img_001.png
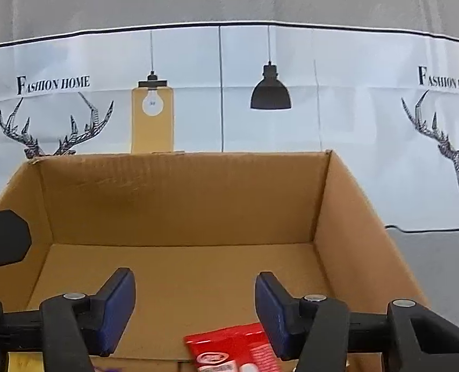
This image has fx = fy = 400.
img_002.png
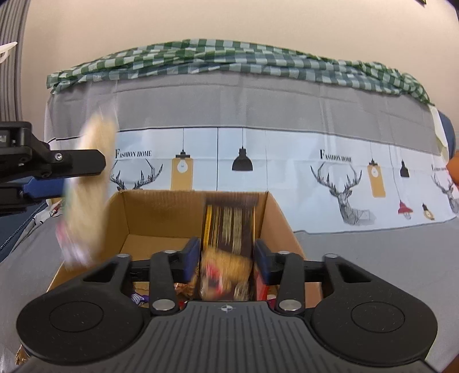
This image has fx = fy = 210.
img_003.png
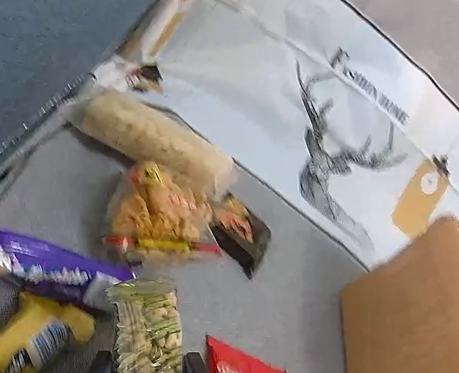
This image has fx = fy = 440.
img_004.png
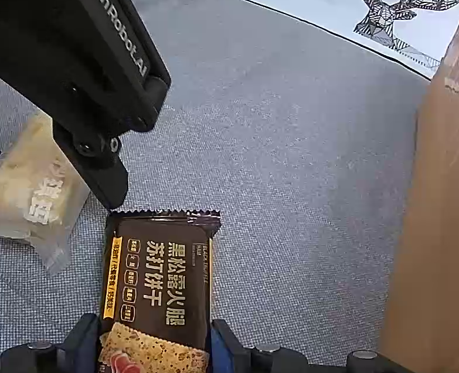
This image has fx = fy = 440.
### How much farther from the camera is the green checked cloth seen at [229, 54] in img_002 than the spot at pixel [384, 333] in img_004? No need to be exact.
352 mm

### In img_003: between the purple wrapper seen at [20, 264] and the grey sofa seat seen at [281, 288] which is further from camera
the grey sofa seat

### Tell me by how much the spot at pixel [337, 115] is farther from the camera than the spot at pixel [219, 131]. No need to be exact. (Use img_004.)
about 47 mm

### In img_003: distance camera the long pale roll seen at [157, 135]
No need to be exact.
about 302 mm

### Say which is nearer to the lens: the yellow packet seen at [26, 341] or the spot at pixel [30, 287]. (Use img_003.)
the yellow packet seen at [26, 341]

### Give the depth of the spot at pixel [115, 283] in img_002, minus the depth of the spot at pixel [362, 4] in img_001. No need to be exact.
-473 mm

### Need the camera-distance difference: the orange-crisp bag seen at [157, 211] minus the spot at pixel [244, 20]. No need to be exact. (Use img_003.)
about -268 mm

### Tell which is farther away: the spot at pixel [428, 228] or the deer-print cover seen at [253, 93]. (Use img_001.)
the deer-print cover seen at [253, 93]

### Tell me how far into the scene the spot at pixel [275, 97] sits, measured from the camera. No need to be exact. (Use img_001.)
about 552 mm

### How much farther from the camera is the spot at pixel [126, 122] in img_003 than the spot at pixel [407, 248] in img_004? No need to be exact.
83 mm

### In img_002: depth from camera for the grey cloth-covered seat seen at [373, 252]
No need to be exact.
about 396 mm

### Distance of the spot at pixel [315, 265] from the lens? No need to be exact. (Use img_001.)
about 371 mm

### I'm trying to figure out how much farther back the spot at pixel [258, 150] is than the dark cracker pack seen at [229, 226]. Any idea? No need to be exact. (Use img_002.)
about 450 mm

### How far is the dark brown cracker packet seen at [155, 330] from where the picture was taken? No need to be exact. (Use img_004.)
about 123 mm

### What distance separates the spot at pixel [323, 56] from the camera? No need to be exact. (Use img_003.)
about 533 mm

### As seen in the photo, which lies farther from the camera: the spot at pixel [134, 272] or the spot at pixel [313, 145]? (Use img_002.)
the spot at pixel [313, 145]

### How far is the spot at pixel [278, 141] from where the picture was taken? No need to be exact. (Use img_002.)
about 585 mm

